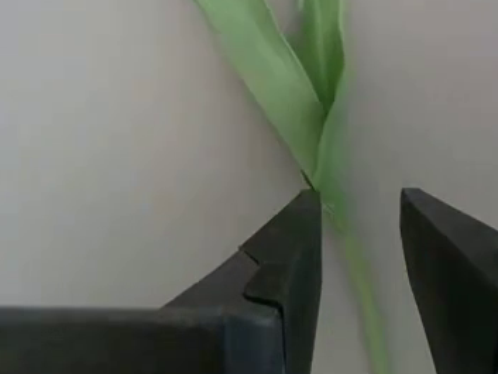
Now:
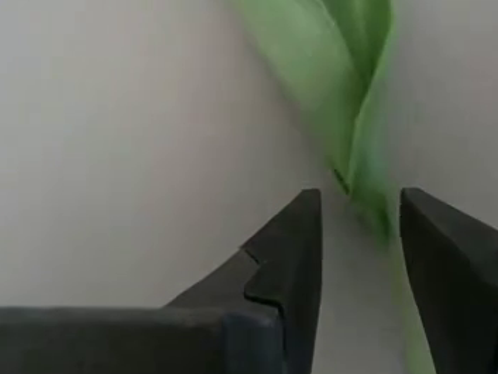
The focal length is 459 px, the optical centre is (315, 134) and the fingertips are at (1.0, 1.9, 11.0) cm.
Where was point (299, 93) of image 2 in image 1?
[273, 117]
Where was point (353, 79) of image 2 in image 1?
[316, 107]
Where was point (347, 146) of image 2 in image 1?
[314, 158]
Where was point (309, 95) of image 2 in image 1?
[281, 118]
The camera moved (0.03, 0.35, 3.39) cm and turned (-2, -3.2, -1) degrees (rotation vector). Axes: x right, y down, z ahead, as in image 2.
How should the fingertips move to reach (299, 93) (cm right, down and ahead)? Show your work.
Same point in image 1: (273, 117)
Lens distortion: small
Without the rotation = (273, 117) rotated by (2, 3.2, 1) degrees = (299, 101)
Parallax in y = 101 - 93 = 8 px, too small to triangulate
Depth by eye: about 11.0 cm
Right of the camera = (x - centre x) * depth / focal length = (299 - 315) * 11.0 / 459 = -0.4 cm
Down from the camera = (y - centre y) * depth / focal length = (93 - 134) * 11.0 / 459 = -1.0 cm
Offset = (right, down, depth) - fingertips = (-0.4, -1.0, 11.0) - (1.0, 1.9, 11.0) = (-1.4, -2.9, 0.0) cm
Between the fingers? no
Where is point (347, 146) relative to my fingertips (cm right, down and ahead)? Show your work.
Same point in image 1: (314, 158)
Lens distortion: small
Without the rotation = (314, 158) rotated by (2, 3.2, 1) degrees = (339, 142)
Parallax in x = 339 - 347 = -8 px, too small to triangulate
Depth by eye: about 11.3 cm
Right of the camera = (x - centre x) * depth / focal length = (347 - 315) * 11.3 / 459 = 0.8 cm
Down from the camera = (y - centre y) * depth / focal length = (146 - 134) * 11.3 / 459 = 0.3 cm
Offset = (right, down, depth) - fingertips = (0.8, 0.3, 11.3) - (1.0, 1.9, 11.0) = (-0.2, -1.6, 0.3) cm
Between the fingers? maybe
